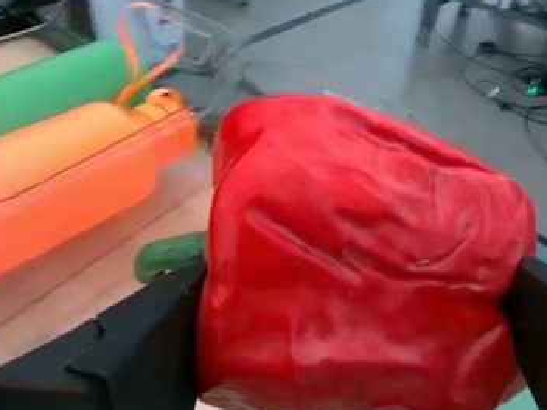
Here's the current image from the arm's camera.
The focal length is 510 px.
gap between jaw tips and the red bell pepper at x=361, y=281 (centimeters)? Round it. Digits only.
3
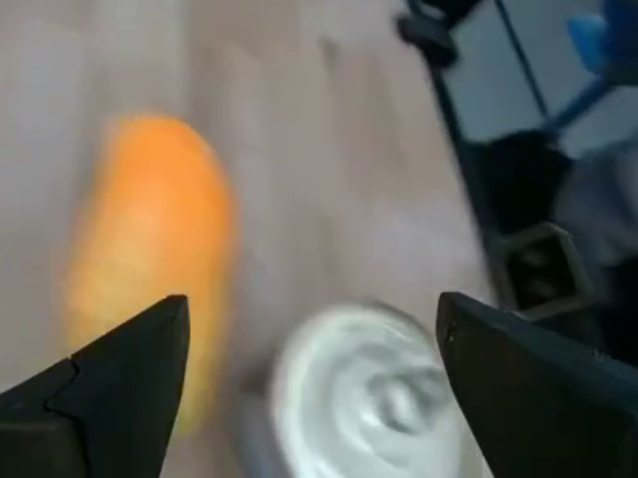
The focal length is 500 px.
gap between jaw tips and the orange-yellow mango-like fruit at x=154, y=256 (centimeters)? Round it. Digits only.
7
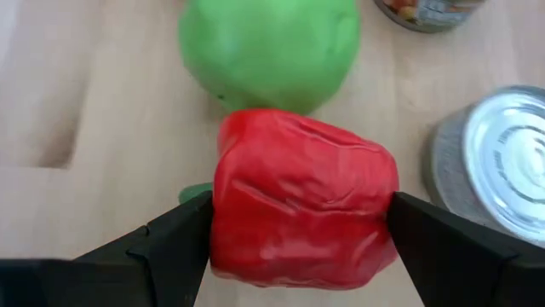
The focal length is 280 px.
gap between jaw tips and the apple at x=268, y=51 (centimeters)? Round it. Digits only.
6
